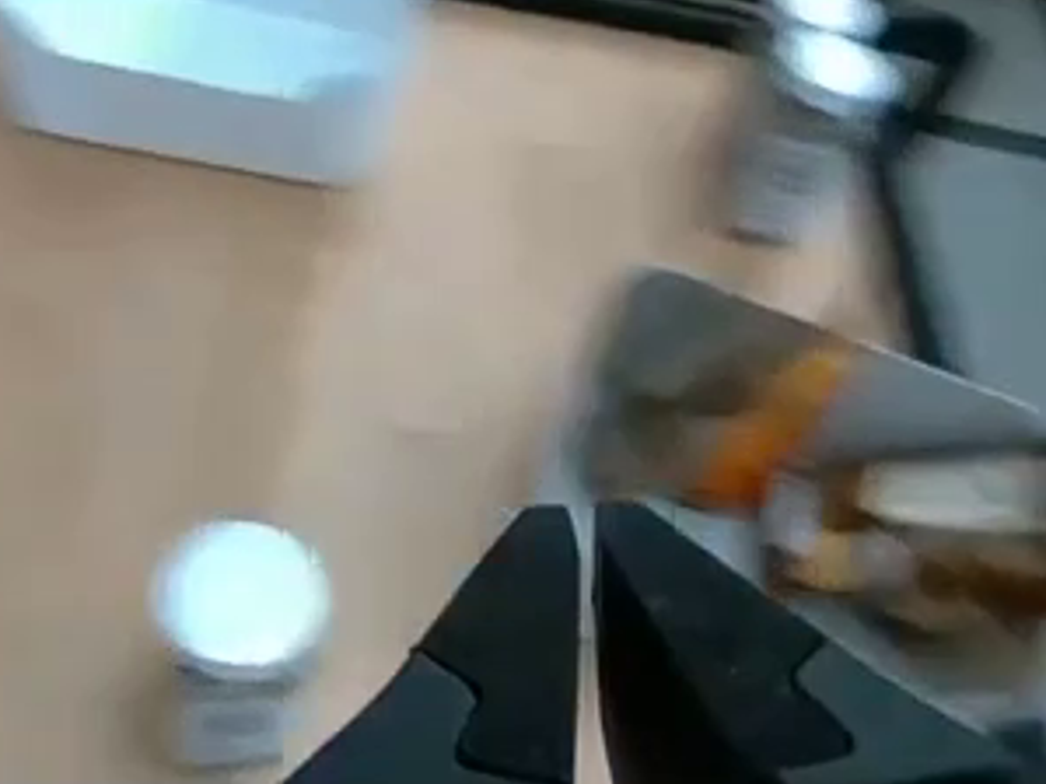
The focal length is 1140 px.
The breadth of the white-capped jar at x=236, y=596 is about 0.044m.
